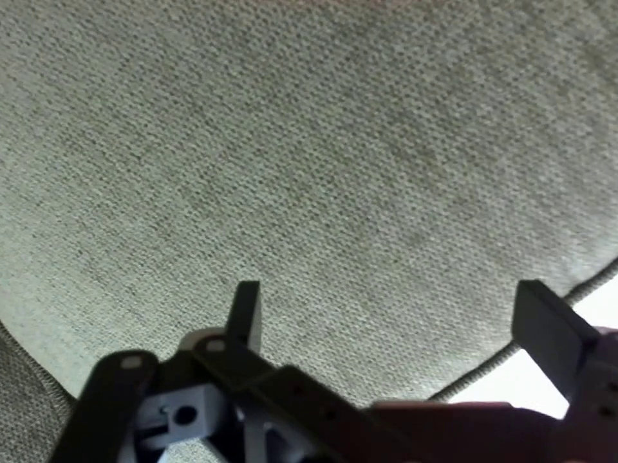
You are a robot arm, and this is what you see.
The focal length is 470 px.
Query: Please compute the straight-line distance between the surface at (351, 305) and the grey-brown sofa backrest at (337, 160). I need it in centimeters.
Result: ~7.7 centimeters
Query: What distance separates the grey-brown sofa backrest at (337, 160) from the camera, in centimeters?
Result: Maybe 22.6 centimeters.
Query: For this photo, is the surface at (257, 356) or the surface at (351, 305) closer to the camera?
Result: That would be the surface at (257, 356).
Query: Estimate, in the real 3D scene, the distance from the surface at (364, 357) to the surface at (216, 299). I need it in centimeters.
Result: That's roughly 8.7 centimeters.
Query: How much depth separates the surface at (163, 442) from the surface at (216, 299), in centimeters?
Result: by 14.7 centimeters
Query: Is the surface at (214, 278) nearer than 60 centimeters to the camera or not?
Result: yes
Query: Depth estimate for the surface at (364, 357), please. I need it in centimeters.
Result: It's about 25.8 centimeters away.
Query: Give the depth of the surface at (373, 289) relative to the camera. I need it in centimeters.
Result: Close to 24.4 centimeters.
